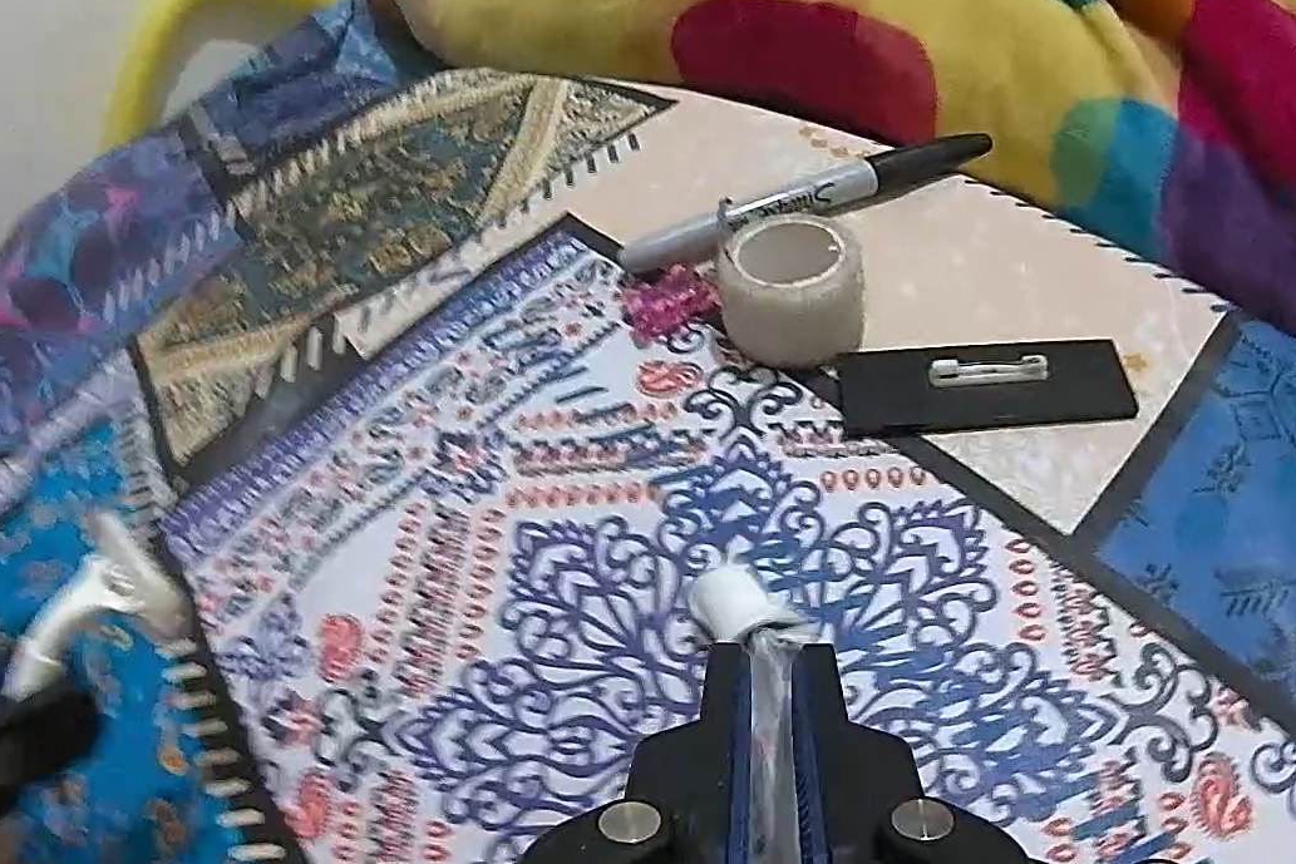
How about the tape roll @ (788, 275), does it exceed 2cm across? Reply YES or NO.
YES
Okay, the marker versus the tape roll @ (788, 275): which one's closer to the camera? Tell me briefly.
Closer: the tape roll
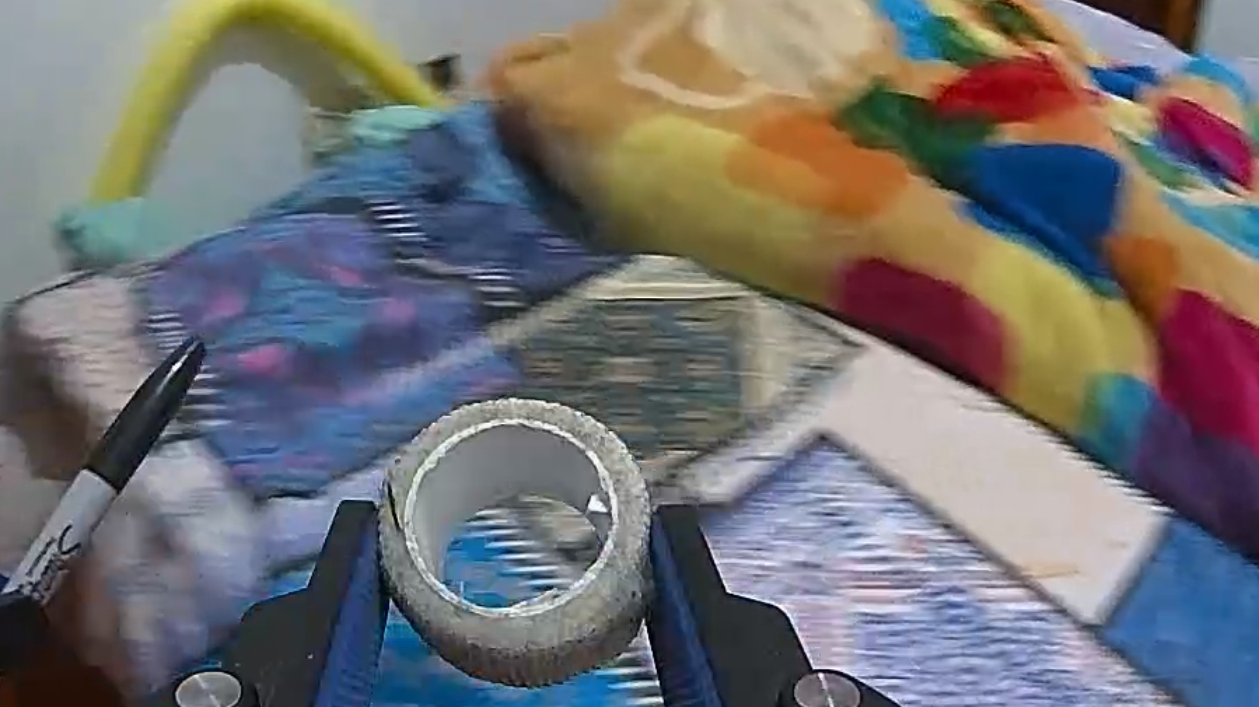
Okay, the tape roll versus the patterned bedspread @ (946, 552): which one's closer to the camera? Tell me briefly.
Closer: the tape roll
